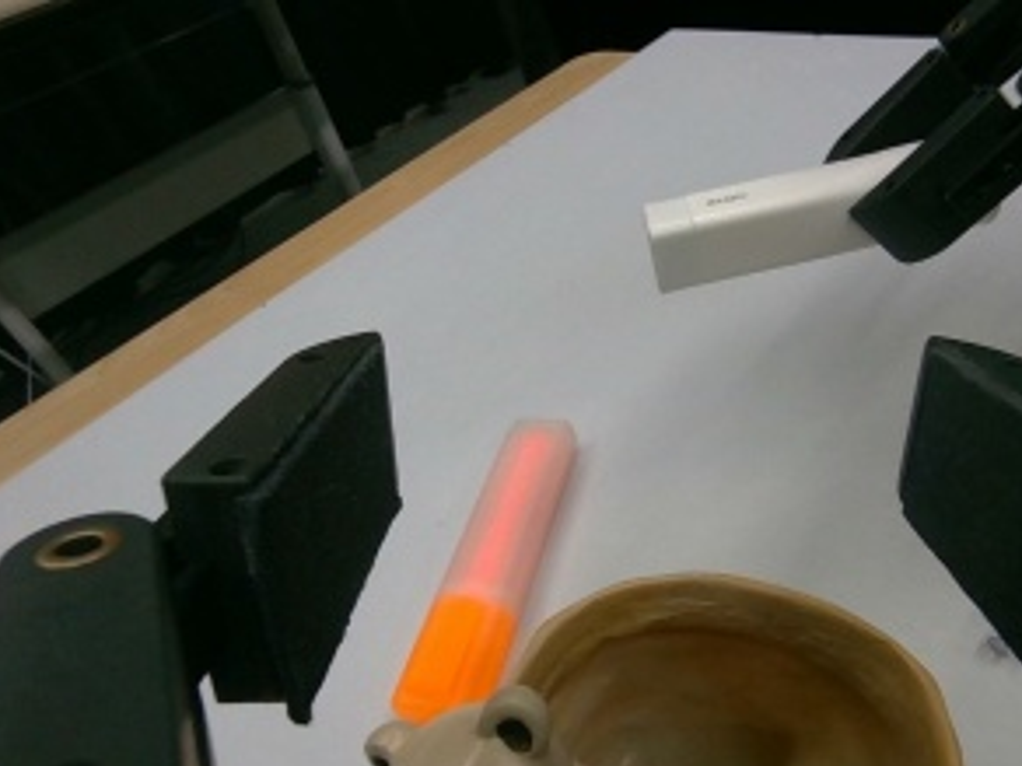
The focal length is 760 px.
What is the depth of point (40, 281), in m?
1.427
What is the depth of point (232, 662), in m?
0.079
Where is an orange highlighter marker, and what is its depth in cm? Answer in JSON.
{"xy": [456, 655], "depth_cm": 21.5}
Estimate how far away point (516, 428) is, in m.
0.281
